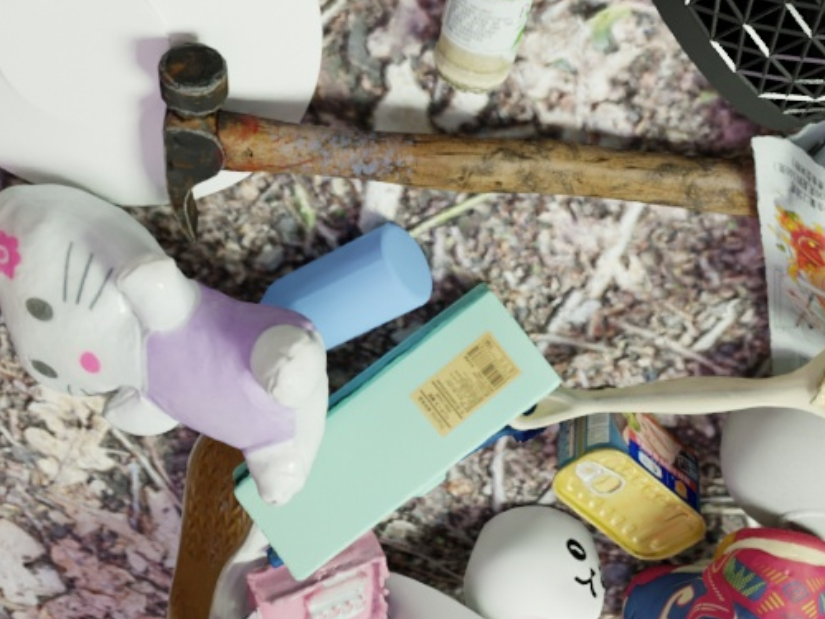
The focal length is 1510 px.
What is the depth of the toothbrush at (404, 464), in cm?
91.6
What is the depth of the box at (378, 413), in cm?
84.5
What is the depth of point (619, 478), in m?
0.879
